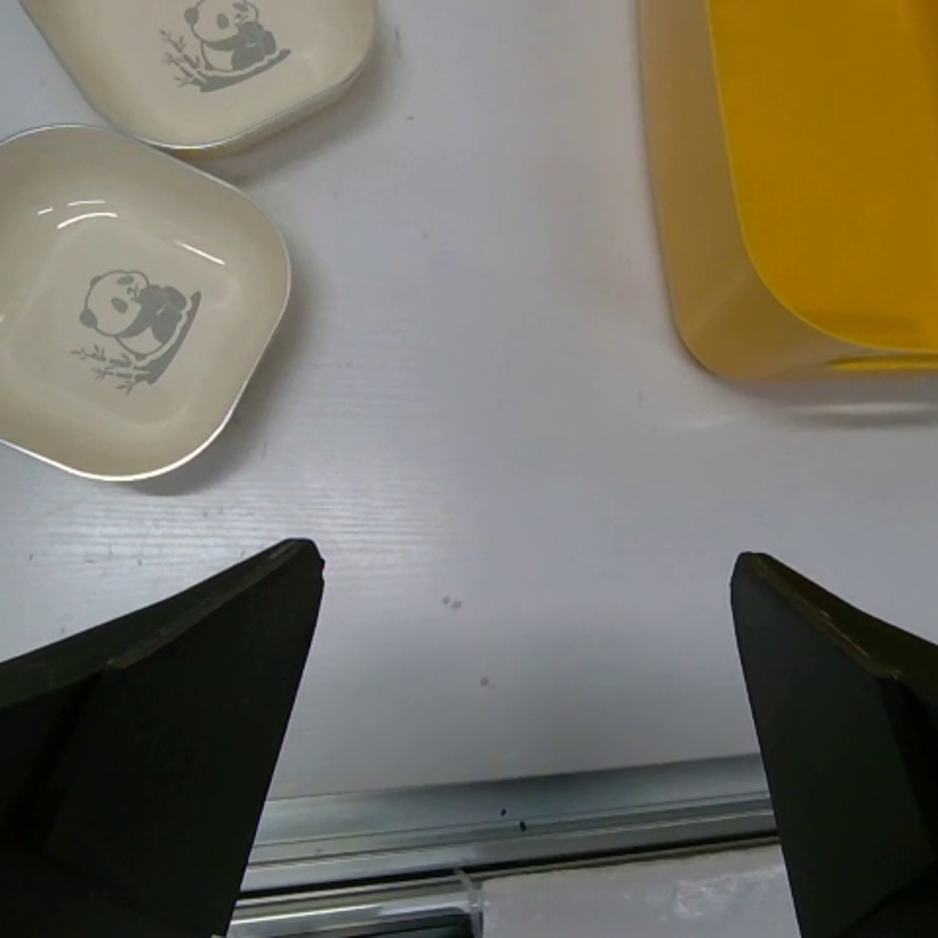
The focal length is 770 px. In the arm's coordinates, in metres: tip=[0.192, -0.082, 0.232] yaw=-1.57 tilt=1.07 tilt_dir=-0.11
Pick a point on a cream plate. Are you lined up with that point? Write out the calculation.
Cream plate: pixel (104, 303)
Going straight down, the gripper lands at: (444, 590)
Gap right in the picture ≈ -0.165 m
Gap up in the picture ≈ 0.131 m
Picture right, in the arm's axes = (cos(yaw), sin(yaw)) = (cos(-1.57), sin(-1.57)) = (0.001, -1.000)
Picture up, in the arm's axes = (-sin(yaw), cos(yaw)) = (1.000, 0.001)
Move = gap right × picture right + gap up × picture up = -0.165 × (0.001, -1.000) + 0.131 × (1.000, 0.001) = (0.131, 0.165) m
Goal = tip + move = (0.192, -0.082) + (0.131, 0.165) = (0.323, 0.083) m
Distance to move = √(0.131² + 0.165²) = 0.211 m
Lined up (within 0.02 m)? 0.211 ≥ 0.02, so no
